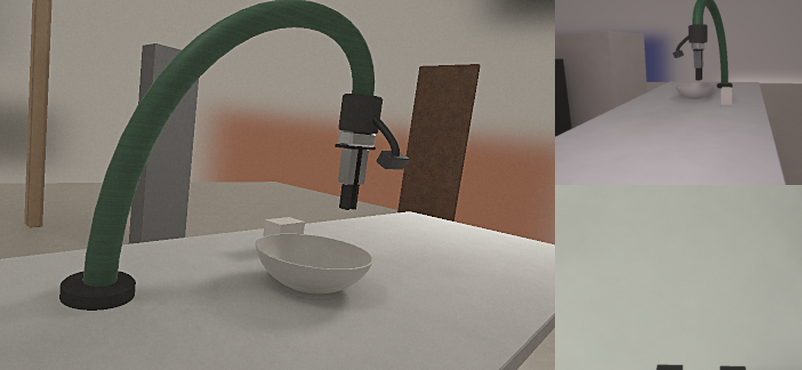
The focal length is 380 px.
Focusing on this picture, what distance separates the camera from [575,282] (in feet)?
0.742

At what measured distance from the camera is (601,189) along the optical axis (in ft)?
0.660

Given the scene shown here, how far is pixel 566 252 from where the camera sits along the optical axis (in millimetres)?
219

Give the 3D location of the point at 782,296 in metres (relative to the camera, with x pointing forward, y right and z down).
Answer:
(0.218, 0.061, 0.011)

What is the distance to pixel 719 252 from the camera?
0.210 m

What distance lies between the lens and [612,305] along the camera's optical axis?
23.1cm

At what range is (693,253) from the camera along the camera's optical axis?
0.696 ft

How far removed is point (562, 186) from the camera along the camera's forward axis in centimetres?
20.2

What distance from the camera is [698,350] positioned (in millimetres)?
240

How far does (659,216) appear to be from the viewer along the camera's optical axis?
205 mm
